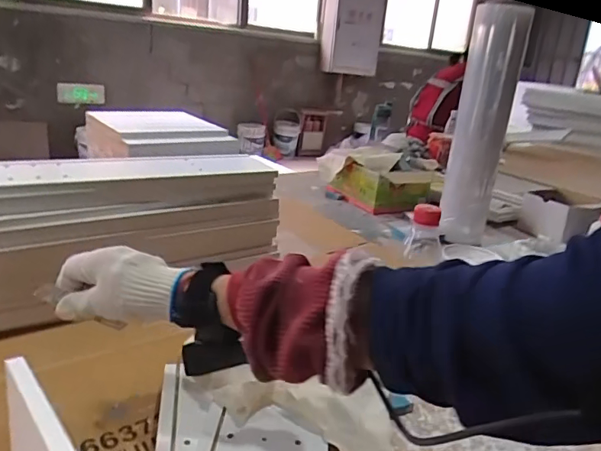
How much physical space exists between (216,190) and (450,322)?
1.763ft

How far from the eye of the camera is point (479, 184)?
3.581 ft

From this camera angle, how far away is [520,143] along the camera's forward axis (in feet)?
7.253

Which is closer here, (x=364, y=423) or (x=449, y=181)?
(x=364, y=423)

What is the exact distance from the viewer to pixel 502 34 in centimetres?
99.9

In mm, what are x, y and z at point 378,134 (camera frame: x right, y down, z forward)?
(320, -374, 2009)

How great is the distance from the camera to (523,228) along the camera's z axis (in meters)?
1.264

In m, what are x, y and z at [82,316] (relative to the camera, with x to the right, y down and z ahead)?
(-0.202, 0.084, 0.460)

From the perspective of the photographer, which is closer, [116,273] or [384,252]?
[116,273]

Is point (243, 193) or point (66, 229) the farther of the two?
point (243, 193)

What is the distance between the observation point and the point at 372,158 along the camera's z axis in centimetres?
132.9

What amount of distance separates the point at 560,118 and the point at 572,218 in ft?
4.670

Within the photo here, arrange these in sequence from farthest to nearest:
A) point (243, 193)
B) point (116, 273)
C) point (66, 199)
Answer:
point (243, 193), point (66, 199), point (116, 273)

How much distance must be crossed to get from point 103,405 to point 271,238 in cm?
39.2

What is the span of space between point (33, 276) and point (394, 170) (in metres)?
0.927

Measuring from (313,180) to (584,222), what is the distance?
0.726m

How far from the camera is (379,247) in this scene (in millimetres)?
1088

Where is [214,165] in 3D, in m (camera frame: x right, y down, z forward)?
(-0.142, -0.099, 0.816)

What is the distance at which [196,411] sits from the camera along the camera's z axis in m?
0.505

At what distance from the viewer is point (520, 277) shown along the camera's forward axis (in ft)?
0.905

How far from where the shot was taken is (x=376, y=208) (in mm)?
1267

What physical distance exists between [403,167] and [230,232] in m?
0.700

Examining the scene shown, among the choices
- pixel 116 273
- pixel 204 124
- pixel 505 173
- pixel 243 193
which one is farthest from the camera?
pixel 204 124
